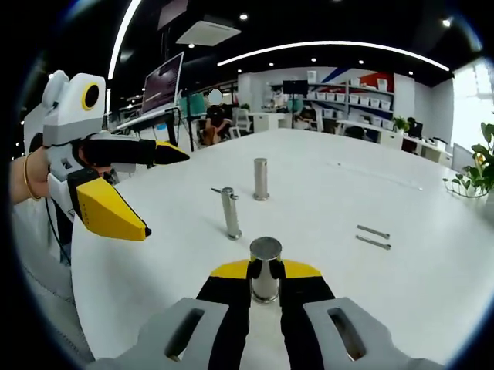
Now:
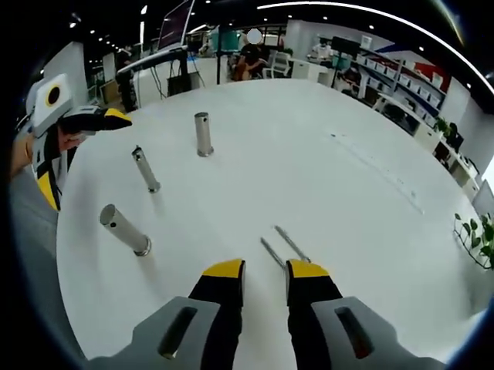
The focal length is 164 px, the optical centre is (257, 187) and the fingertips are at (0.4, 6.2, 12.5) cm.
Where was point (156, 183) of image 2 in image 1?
[237, 230]
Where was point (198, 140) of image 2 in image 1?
[256, 185]
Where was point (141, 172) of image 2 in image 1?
[226, 216]
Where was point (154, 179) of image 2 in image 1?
[236, 225]
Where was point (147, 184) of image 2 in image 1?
[229, 231]
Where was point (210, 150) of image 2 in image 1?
[266, 194]
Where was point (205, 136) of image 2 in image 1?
[263, 180]
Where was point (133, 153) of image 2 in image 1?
[223, 192]
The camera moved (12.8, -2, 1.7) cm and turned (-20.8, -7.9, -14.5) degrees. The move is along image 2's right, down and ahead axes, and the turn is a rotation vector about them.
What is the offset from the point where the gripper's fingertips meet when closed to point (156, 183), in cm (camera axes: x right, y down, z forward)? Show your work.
Same point in image 1: (237, 230)
Lens distortion: too large to triangulate
Depth by eye ≈ 17.9 cm
Right of the camera ≈ -12.9 cm
Down from the camera ≈ -0.5 cm
From the fingertips = (right, down, depth) - fingertips = (-12.9, -0.5, 17.9) - (0.4, 6.2, 12.5) = (-13.3, -6.7, 5.4) cm
Between the fingers? no
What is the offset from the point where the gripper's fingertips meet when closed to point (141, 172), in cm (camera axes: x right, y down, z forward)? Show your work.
Same point in image 1: (226, 216)
Lens distortion: too large to triangulate
Depth by eye ≈ 15.4 cm
Right of the camera ≈ -13.4 cm
Down from the camera ≈ -1.8 cm
From the fingertips = (right, down, depth) - fingertips = (-13.4, -1.8, 15.4) - (0.4, 6.2, 12.5) = (-13.8, -8.0, 2.9) cm
Between the fingers? no
